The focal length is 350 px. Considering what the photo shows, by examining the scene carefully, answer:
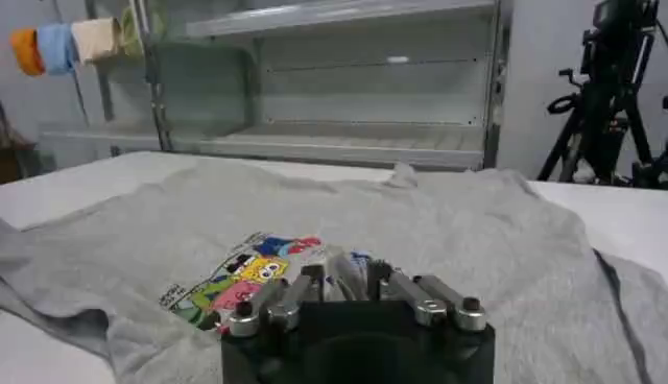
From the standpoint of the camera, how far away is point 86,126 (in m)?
1.683

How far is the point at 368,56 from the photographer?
1.217 metres

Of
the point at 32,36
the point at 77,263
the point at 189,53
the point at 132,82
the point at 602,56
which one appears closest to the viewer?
the point at 77,263

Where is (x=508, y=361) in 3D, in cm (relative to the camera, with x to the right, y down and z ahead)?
(9.1, 8.7, 18.3)

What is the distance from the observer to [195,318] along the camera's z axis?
9.29 inches

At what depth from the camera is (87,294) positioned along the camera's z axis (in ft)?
0.845

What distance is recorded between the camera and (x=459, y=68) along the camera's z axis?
43.79 inches

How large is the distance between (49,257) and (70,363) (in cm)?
16.5

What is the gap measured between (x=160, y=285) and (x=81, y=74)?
2.119 metres

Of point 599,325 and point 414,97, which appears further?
point 414,97

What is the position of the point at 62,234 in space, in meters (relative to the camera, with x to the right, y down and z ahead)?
(-0.299, 0.039, 0.370)

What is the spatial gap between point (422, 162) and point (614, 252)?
2.020 ft

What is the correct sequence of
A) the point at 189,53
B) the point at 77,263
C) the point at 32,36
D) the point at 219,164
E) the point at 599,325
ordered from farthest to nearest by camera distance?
the point at 32,36
the point at 189,53
the point at 219,164
the point at 77,263
the point at 599,325

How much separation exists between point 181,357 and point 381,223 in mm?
224

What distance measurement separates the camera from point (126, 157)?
733mm

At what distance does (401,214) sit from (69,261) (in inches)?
12.76

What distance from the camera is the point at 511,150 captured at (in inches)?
48.43

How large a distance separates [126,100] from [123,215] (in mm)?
1679

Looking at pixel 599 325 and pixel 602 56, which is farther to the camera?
pixel 602 56

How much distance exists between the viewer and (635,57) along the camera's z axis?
2.147 feet

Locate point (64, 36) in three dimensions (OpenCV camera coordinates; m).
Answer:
(-1.035, -0.613, 1.291)

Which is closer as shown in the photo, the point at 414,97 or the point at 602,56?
the point at 602,56

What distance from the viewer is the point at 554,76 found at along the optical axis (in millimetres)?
1101
